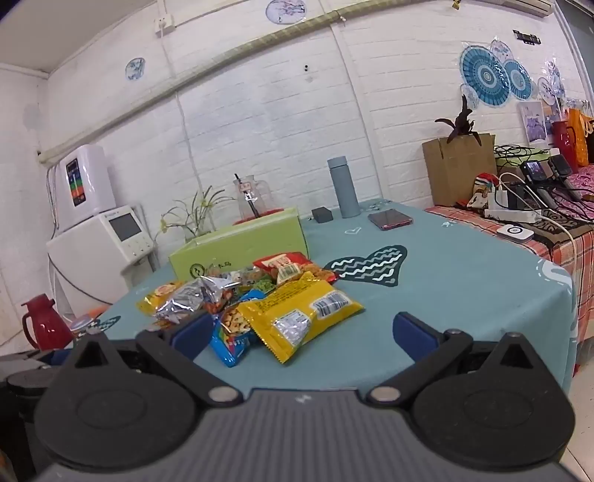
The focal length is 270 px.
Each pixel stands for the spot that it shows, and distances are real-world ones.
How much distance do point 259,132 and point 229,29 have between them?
0.48 metres

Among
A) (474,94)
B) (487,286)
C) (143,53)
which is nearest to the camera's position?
(487,286)

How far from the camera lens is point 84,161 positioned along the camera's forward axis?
0.74 meters

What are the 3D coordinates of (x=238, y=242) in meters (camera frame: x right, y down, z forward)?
(-0.132, -0.008, 0.518)

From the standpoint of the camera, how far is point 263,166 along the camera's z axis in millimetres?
998

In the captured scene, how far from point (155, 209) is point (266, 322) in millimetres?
972

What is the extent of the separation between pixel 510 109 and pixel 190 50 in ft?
4.78

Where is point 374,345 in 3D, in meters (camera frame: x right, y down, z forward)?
(0.064, 0.094, 0.246)

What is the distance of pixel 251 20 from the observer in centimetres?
82.0

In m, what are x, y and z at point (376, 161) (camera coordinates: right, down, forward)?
(0.266, -0.325, 1.002)

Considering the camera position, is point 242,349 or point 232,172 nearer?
point 242,349

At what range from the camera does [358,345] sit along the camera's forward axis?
25.3cm

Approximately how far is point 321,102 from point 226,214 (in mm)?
564

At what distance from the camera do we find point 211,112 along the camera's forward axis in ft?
3.06

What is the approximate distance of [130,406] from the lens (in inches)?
1.69

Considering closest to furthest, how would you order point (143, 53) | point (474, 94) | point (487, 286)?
point (487, 286) → point (143, 53) → point (474, 94)

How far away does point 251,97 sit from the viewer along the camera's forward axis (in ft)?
3.04

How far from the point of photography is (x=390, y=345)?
0.24 metres

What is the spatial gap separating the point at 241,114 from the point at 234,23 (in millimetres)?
423

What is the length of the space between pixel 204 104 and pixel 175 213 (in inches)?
17.52

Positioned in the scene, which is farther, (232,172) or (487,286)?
(232,172)

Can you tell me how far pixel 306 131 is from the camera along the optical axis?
0.97 meters

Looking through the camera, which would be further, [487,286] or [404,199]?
[404,199]
